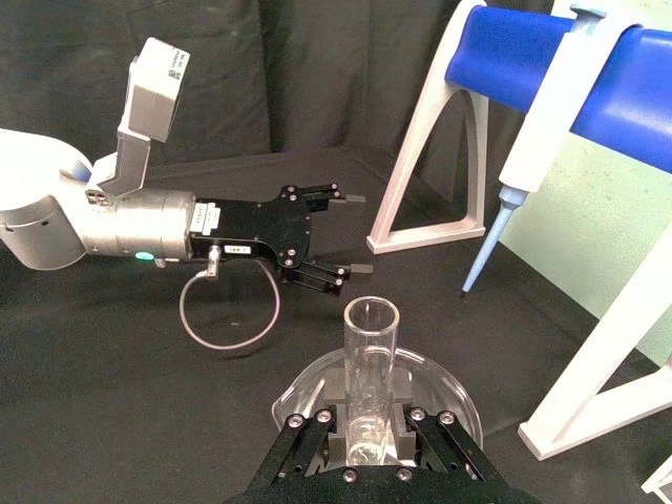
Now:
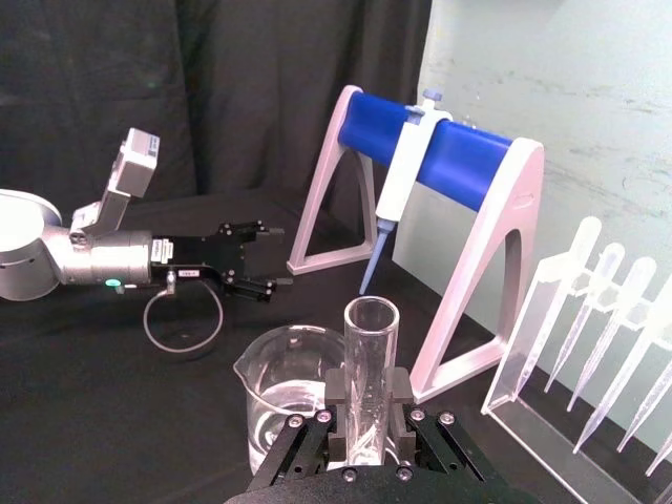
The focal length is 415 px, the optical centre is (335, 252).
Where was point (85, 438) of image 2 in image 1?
[99, 449]
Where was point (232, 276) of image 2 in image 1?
[292, 257]
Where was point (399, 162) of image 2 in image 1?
[547, 99]
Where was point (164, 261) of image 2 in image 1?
[206, 233]
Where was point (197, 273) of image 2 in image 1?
[249, 250]
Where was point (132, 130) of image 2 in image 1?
[148, 41]
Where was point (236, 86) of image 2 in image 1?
[320, 21]
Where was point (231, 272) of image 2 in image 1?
[291, 252]
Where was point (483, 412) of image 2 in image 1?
[647, 488]
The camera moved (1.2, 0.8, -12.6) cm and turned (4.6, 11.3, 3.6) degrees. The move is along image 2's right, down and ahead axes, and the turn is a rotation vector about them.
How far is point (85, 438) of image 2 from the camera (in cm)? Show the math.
Match in image 1: (99, 449)
Lens distortion: small
Without the rotation = (99, 449) rotated by (-4.6, -11.3, -3.6) degrees = (-23, 547)
Shift in y = 547 - 438 = 109 px
Pixels from centre = 547 - 252 = 295 px
Depth = (focal length * move down - pixels from centre * move ahead) / shift = (415 * 0.8 - 295 * (-12.6)) / 109 = (332 - (-3717)) / 109 = 4049 / 109 = 37.1 cm
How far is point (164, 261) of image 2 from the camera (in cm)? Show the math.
Match in image 1: (206, 233)
Lens distortion: small
Without the rotation = (206, 233) rotated by (-4.6, -11.3, -3.6) degrees = (109, 278)
Shift in x = 109 - 164 = -55 px
Pixels from centre = 109 - 335 = -226 px
Depth = (focal length * move right - pixels from centre * move ahead) / shift = (415 * 1.2 - (-226) * (-12.6)) / (-55) = (498 - 2847.6) / (-55) = -2349.6 / (-55) = 42.7 cm
